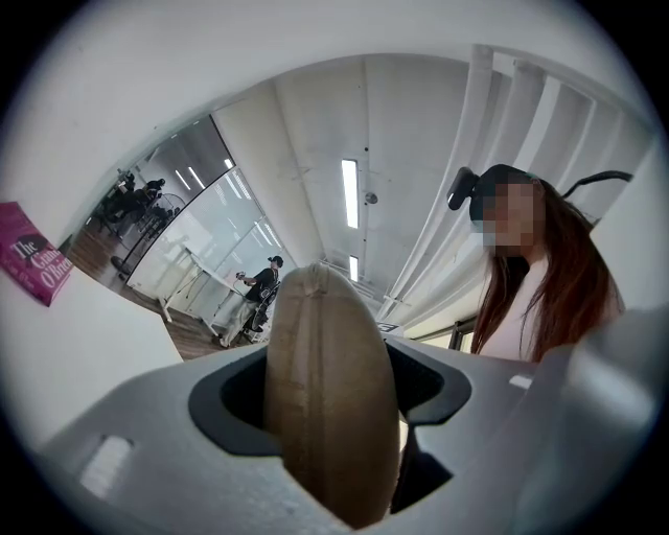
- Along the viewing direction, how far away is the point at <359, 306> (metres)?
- 0.08 metres.
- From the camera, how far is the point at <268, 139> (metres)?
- 2.28 metres.
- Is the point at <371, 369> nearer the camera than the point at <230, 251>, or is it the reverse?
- The point at <371, 369>.
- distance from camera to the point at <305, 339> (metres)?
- 0.07 metres.
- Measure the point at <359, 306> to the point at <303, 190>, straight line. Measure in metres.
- 4.00 metres.
